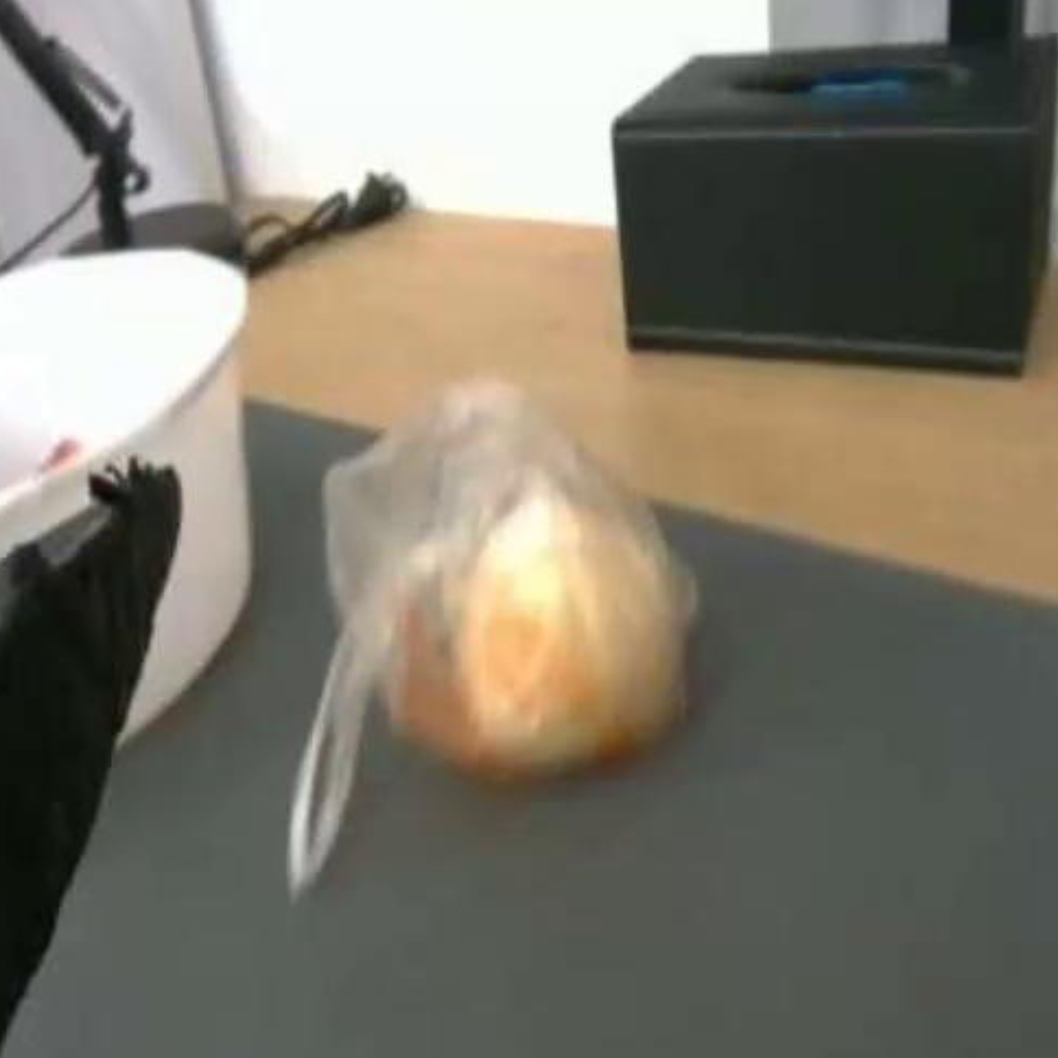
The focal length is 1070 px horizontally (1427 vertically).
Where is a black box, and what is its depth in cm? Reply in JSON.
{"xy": [818, 202], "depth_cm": 50.6}
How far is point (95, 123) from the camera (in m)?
0.797
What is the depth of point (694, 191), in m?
0.530
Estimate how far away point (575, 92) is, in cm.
73.7
